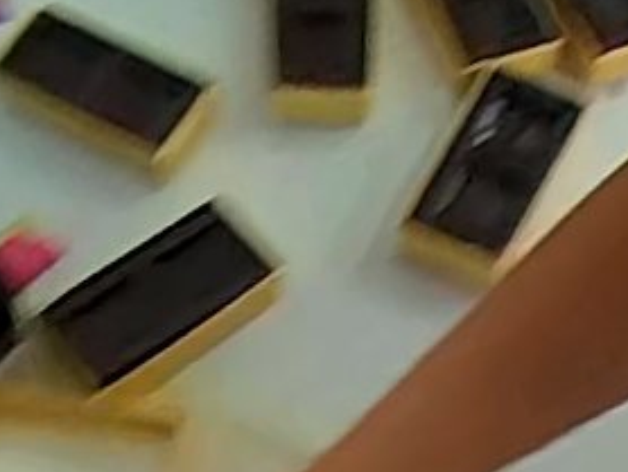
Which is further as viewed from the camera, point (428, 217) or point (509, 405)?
point (428, 217)

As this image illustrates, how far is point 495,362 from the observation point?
46.8 cm

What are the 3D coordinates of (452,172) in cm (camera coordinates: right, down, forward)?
(7.0, -3.2, 66.4)

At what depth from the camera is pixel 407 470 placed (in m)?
0.460

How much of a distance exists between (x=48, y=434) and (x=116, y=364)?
0.045m

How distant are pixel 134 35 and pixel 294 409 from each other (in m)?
0.234

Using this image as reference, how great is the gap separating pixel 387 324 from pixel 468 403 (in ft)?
0.523

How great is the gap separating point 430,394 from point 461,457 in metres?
0.026

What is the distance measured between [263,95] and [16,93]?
12.8 cm

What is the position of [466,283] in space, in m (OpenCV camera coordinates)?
(0.073, 0.023, 0.629)

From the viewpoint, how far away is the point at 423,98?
676mm

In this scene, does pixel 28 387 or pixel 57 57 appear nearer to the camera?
pixel 28 387

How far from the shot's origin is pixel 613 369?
0.470 metres

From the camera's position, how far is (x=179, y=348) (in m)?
0.604

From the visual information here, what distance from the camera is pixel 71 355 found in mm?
595

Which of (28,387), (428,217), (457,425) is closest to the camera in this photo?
(457,425)

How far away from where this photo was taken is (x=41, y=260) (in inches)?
25.49

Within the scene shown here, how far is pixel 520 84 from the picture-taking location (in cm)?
68.4

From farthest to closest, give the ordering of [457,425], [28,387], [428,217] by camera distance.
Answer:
[428,217] > [28,387] > [457,425]

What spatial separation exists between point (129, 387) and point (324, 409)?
0.305 ft

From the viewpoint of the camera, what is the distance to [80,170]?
663mm

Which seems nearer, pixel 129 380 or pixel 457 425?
pixel 457 425

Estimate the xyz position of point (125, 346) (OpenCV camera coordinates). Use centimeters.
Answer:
(-8.9, 5.2, 59.8)
